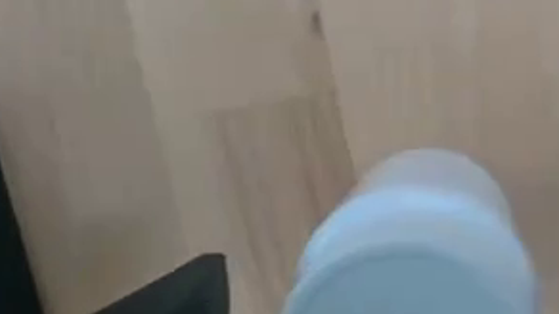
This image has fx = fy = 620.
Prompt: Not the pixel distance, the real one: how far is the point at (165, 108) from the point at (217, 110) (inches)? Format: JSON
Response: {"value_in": 0.5}

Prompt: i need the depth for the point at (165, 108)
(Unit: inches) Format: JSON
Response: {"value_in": 6.4}

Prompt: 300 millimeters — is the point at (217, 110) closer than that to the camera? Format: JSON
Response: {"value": true}

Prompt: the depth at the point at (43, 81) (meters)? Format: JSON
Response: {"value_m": 0.173}

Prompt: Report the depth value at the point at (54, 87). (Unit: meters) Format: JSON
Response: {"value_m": 0.172}

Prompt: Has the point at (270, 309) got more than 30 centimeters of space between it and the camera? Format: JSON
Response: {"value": false}

